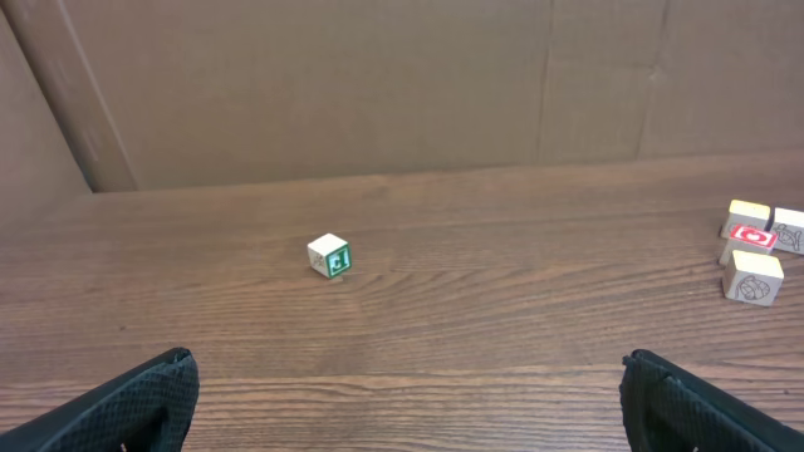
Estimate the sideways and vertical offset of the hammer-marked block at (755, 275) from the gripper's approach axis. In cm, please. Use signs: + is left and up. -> (-27.5, -10.0)
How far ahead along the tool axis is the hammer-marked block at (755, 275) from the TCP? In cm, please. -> 19.7
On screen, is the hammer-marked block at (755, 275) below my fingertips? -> no
